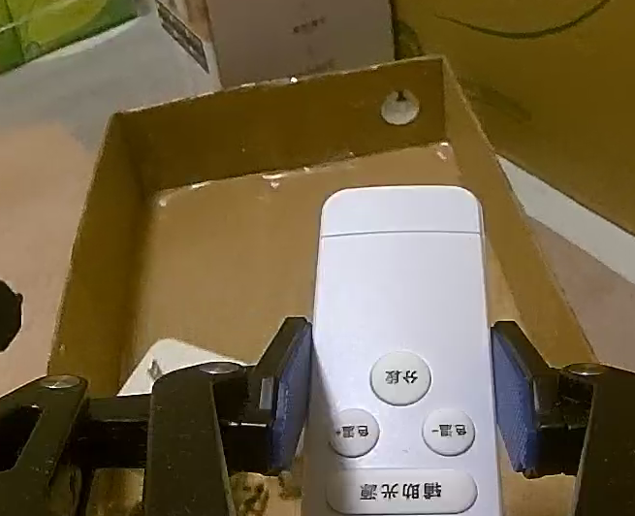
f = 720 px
For my depth test, please say which of the white remote control at (x=400, y=270) and point (x=110, y=228) is the farther object. point (x=110, y=228)
Could you figure out which of point (x=482, y=145) and the tray at (x=258, y=114) is farther away? the tray at (x=258, y=114)
Could you work out the distance between point (x=482, y=145) and the tray at (x=258, y=114), in centimeters? about 14.6 cm
How much distance lies between the white remote control at (x=400, y=270) and point (x=377, y=343), point to point, in centimeters? about 1.7 cm
Does point (x=377, y=343) sit beyond the 30 cm mark from the camera? Write 1 for yes and 0 for no. 0
